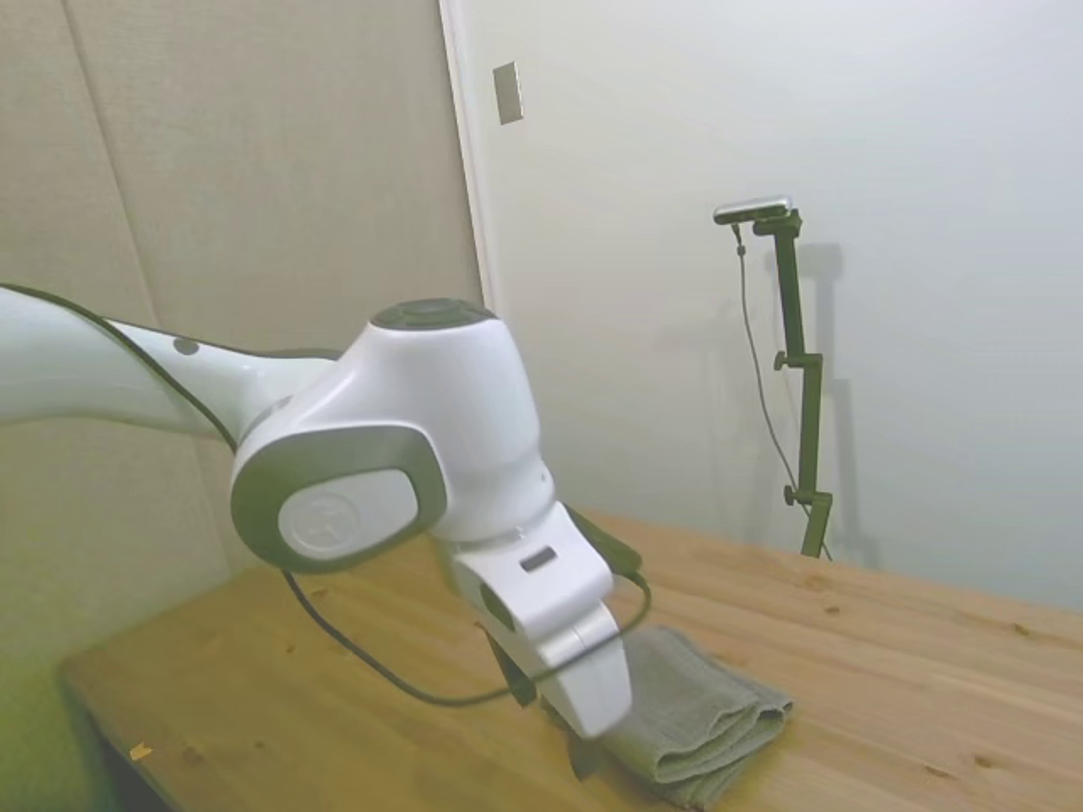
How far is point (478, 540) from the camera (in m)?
0.399
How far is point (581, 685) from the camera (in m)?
0.385
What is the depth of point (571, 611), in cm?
38.7
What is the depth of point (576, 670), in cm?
38.2
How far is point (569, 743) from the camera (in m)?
0.464
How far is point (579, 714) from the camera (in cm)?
39.4
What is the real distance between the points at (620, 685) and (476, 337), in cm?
22.7
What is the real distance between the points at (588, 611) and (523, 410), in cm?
12.4
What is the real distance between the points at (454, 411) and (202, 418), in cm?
18.1
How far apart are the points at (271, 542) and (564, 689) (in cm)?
18.6
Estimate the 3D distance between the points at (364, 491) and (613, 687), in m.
0.192
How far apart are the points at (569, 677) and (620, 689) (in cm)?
4.2
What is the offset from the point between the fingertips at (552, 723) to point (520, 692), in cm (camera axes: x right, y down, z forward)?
-2.6, -1.1, 2.9
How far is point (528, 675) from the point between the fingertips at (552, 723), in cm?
4.4
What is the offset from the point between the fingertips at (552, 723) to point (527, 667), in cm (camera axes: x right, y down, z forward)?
-2.1, -3.4, 2.6
